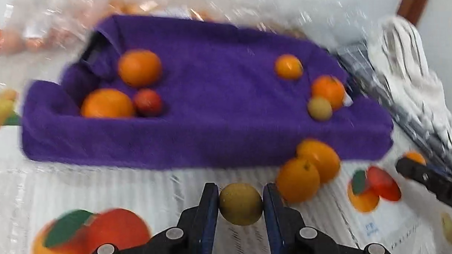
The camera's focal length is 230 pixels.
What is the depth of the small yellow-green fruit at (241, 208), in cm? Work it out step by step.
Physical span ≈ 2.3 cm
Edge pixels: (241, 182), (241, 226)
Apparent span = 226 - 182 = 44 px
Distance = focal length · physical span / apparent span = 230 · 2.3 / 44 = 12.0 cm
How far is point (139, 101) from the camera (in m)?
0.17
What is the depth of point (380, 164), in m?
0.23
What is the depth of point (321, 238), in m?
0.07
